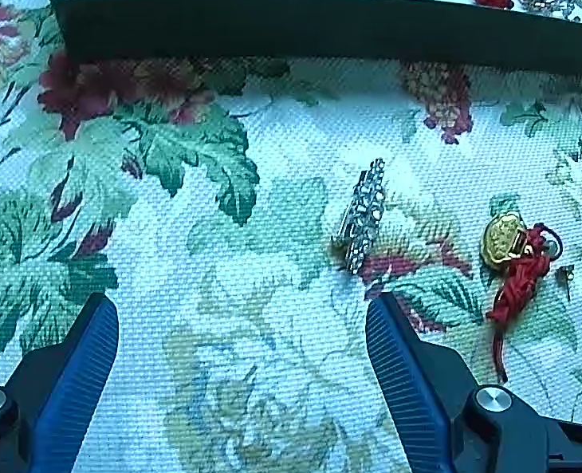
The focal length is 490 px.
Depth comparison of the surface at (x=4, y=234) and the dark green tray at (x=324, y=37): the farther is the dark green tray at (x=324, y=37).
For the surface at (x=353, y=22) versus the clip at (x=363, y=217), closer to the camera is the clip at (x=363, y=217).
Looking through the camera, the charm at (x=515, y=257) is about 16.2 cm away.
In this photo, of the surface at (x=386, y=242) and the surface at (x=206, y=430), the one closer to the camera is the surface at (x=206, y=430).
From where the picture was taken, the surface at (x=463, y=174) is about 18.4 cm away.
The photo places the surface at (x=564, y=34) at a depth of 19.5 cm.
The depth of the surface at (x=403, y=100) is 19.7 cm.
The distance from the clip at (x=363, y=217) to the dark green tray at (x=324, y=37) is 8.2 cm.
